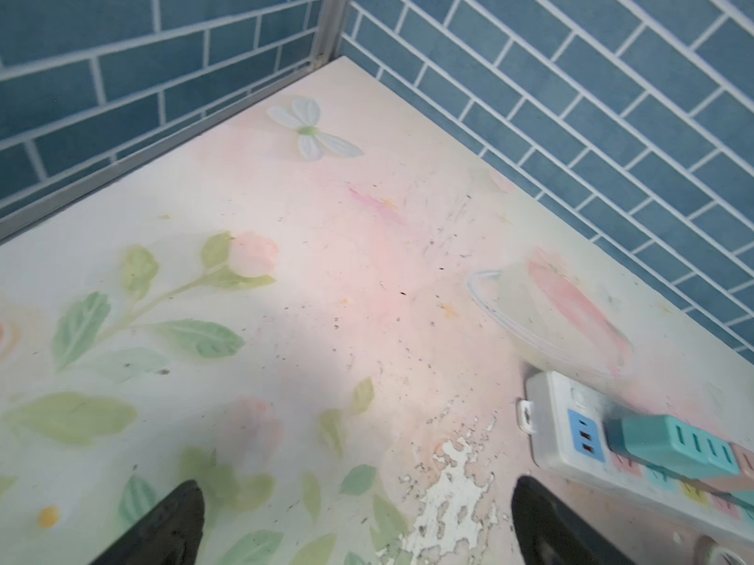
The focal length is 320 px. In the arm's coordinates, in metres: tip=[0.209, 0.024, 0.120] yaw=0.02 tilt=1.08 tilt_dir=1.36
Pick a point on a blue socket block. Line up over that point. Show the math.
Blue socket block: pixel (655, 440)
Spot straight below the gripper: (270, 510)
Offset right in the image ≈ 0.277 m
Offset up in the image ≈ 0.043 m
Image right, in the arm's axes = (cos(yaw), sin(yaw)) = (cos(0.02), sin(0.02)) = (1.000, 0.020)
Image up, in the arm's axes = (-sin(yaw), cos(yaw)) = (-0.020, 1.000)
Move = offset right * image right + offset up * image up = 0.277 * (1.000, 0.020) + 0.043 * (-0.020, 1.000) = (0.276, 0.049) m
Goal = tip + move = (0.209, 0.024) + (0.276, 0.049) = (0.485, 0.073) m
Distance to move = sqrt(0.276^2 + 0.049^2) = 0.280 m
Lined up before the move (within 0.02 m)? 0.280 >= 0.02, so no
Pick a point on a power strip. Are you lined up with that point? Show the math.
Power strip: pixel (563, 413)
Spot straight below the gripper: (270, 510)
Offset right in the image ≈ 0.238 m
Offset up in the image ≈ 0.068 m
Image right, in the arm's axes = (cos(yaw), sin(yaw)) = (cos(0.02), sin(0.02)) = (1.000, 0.020)
Image up, in the arm's axes = (-sin(yaw), cos(yaw)) = (-0.020, 1.000)
Move = offset right * image right + offset up * image up = 0.238 * (1.000, 0.020) + 0.068 * (-0.020, 1.000) = (0.237, 0.073) m
Goal = tip + move = (0.209, 0.024) + (0.237, 0.073) = (0.446, 0.097) m
Distance to move = sqrt(0.237^2 + 0.073^2) = 0.248 m
Lined up (within 0.02 m)? 0.248 >= 0.02, so no
